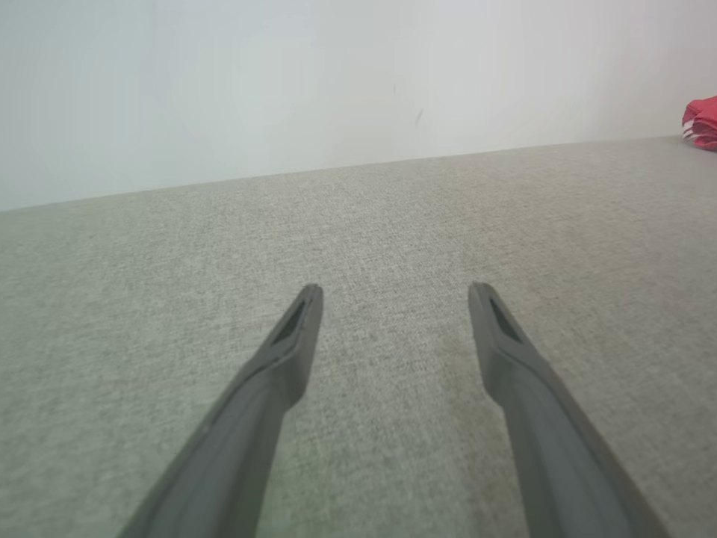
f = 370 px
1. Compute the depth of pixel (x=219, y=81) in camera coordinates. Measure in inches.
That's 16.1 in.
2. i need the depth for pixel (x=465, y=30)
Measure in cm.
About 44.4 cm from the camera.
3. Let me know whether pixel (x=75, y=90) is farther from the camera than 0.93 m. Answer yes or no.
no
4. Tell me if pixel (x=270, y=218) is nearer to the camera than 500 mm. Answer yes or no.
yes
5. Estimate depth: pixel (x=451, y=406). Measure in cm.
10.2 cm from the camera.
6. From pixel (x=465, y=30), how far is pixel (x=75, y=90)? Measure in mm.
~436 mm
